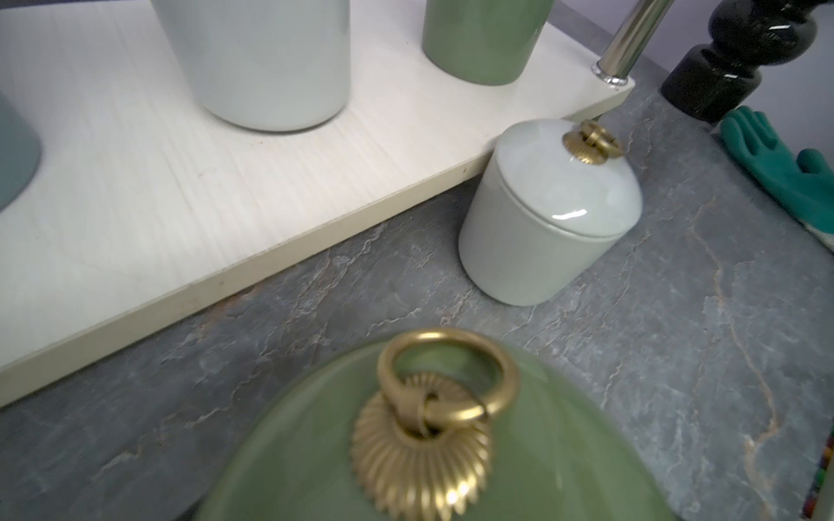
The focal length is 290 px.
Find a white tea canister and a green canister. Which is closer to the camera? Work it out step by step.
White tea canister: pixel (557, 203), depth ≈ 12.4 cm
Green canister: pixel (479, 35), depth ≈ 17.6 cm
Compare the depths: 12.4 < 17.6
Answer: white tea canister
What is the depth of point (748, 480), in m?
0.159
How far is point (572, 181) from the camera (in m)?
0.126
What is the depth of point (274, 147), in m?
0.134
